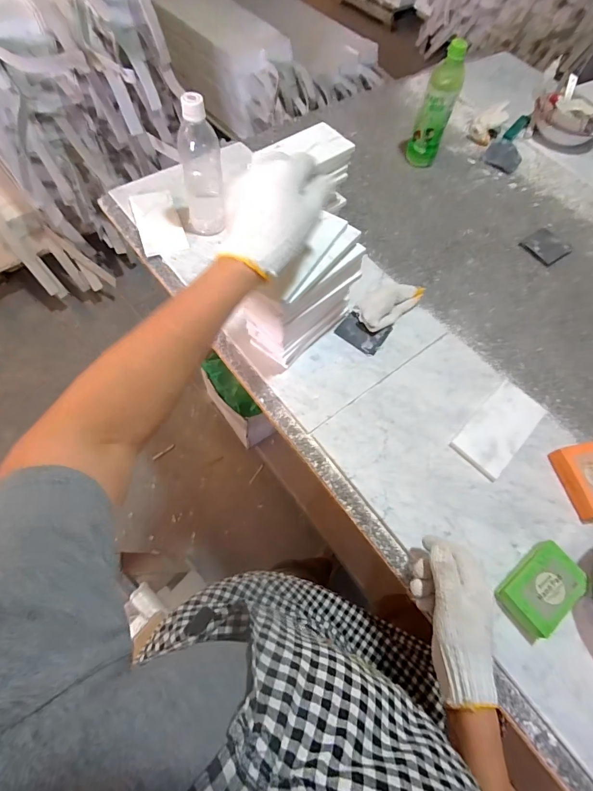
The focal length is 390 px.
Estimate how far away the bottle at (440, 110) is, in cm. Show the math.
Edges: (461, 38), (417, 167)
Physical size ~ 27.2 cm
Size in pixels = sqrt((461 - 417)**2 + (167 - 38)**2) = 136 px
Distance = focal length * physical size / size in pixels = 390 * 27.2 / 136 = 78.0 cm
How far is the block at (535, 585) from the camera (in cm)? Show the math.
Edges: (570, 557), (513, 623)
Physical size ~ 10.2 cm
Size in pixels = sqrt((570 - 513)**2 + (623 - 557)**2) = 87 px
Distance = focal length * physical size / size in pixels = 390 * 10.2 / 87 = 45.7 cm
